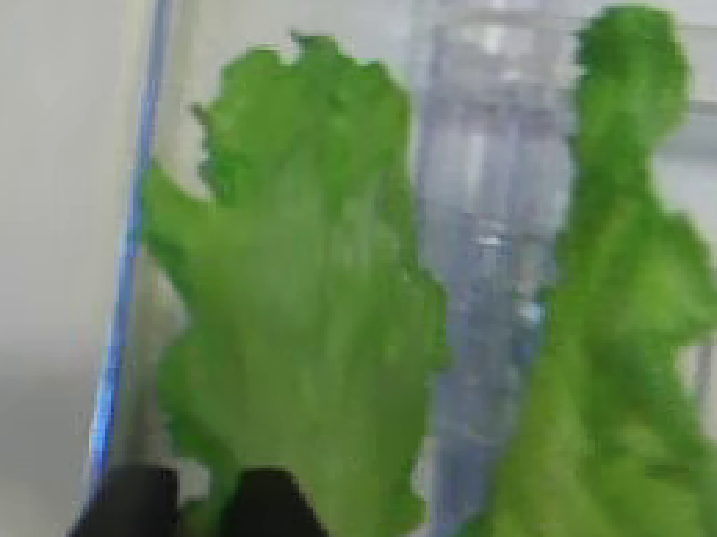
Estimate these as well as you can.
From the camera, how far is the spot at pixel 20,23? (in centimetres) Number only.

26.8

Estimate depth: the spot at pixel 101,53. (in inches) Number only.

10.3

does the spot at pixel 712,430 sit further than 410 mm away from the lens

No

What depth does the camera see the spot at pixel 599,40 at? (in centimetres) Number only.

15.9

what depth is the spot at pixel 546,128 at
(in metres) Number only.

0.234

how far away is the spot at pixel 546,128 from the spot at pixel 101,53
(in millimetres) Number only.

88

